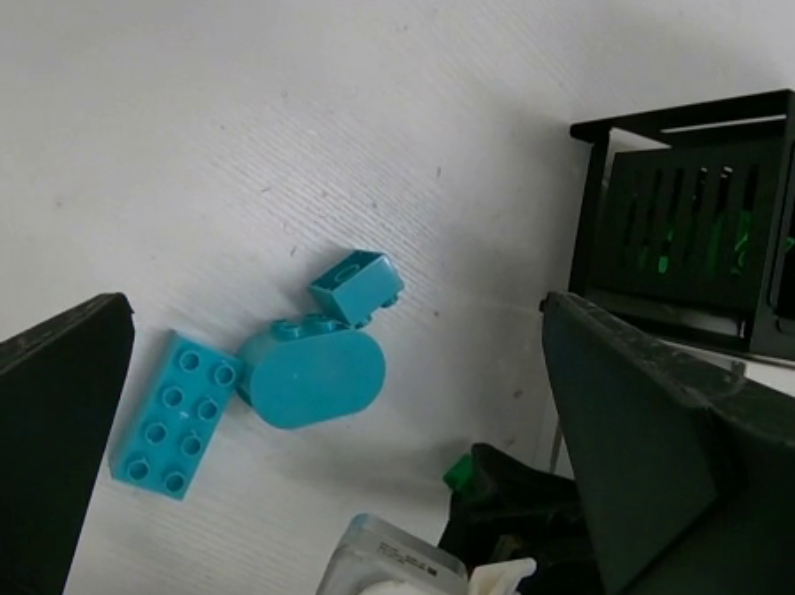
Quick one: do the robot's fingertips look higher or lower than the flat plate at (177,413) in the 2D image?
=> higher
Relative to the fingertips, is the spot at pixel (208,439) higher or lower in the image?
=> lower
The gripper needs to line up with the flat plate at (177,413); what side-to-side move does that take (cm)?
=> left: 6.9 centimeters
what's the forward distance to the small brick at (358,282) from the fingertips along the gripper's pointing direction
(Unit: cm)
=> 9.5 centimeters
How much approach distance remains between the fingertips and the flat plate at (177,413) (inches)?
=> 1.6 inches
